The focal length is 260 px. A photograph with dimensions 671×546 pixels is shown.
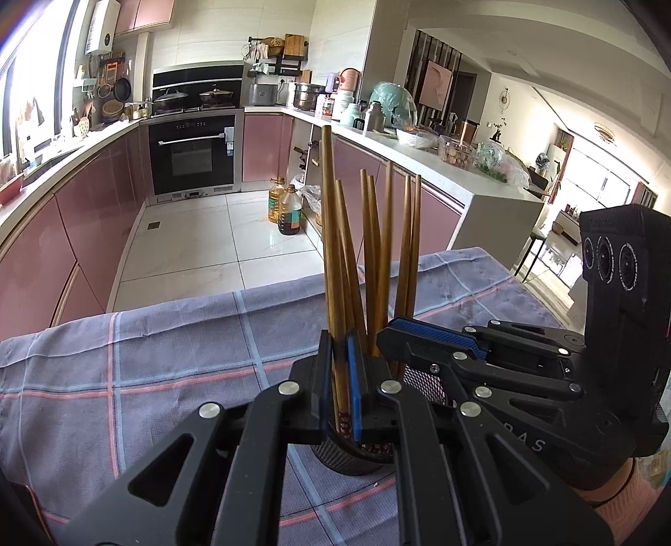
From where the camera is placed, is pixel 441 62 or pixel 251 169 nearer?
pixel 251 169

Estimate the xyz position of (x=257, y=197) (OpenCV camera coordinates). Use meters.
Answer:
(-0.696, -0.649, 2.128)

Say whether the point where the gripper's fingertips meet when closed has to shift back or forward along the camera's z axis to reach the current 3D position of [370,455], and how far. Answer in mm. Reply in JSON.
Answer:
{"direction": "back", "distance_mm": 19}

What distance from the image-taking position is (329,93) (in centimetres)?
154.4

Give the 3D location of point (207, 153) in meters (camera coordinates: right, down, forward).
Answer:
(-1.077, -0.982, 1.794)

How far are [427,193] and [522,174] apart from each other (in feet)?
1.77

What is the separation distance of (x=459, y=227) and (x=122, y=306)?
1556mm

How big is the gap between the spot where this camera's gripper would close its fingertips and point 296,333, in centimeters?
15.2

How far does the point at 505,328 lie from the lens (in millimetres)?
137

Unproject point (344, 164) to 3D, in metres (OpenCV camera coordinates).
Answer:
(0.033, -0.513, 1.159)

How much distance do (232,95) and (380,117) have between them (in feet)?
5.10

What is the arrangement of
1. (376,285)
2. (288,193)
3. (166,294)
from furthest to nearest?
1. (288,193)
2. (166,294)
3. (376,285)

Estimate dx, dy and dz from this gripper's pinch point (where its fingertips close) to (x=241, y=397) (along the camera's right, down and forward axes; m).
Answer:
(-0.087, 0.081, 0.074)

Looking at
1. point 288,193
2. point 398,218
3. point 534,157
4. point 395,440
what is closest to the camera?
point 395,440

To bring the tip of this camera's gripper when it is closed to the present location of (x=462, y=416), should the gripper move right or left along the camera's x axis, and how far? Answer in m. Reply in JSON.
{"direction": "right", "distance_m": 0.038}

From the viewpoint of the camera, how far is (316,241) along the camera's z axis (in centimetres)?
165.5

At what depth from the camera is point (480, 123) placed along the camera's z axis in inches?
131.95

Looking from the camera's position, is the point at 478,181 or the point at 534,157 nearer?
the point at 478,181

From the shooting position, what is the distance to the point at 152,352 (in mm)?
209

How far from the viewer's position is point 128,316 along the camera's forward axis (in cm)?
22.8

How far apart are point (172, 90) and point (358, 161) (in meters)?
1.96

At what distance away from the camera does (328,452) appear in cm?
16.0

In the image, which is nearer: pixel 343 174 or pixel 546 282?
pixel 343 174

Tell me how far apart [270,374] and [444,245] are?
2.016 ft

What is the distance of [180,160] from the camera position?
1.71 meters

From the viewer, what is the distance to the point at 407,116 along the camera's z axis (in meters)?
1.34

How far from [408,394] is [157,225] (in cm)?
209.8
